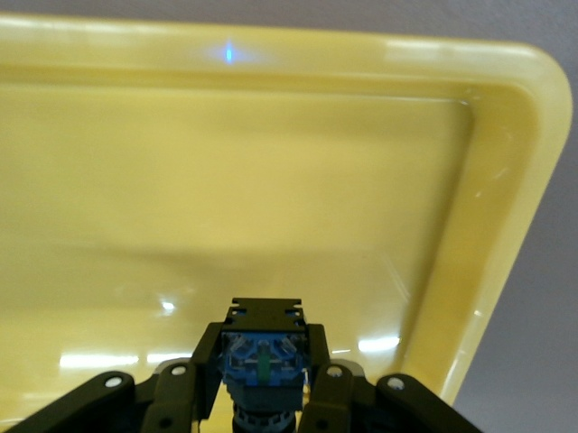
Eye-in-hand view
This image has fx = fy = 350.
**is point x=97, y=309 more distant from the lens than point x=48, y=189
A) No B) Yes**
B

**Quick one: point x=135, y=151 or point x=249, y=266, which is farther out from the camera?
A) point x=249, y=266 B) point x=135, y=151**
A

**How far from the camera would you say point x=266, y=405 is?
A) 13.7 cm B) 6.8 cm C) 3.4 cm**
A

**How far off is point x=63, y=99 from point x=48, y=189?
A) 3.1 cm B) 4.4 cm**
B

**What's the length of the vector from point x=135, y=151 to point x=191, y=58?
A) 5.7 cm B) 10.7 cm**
A

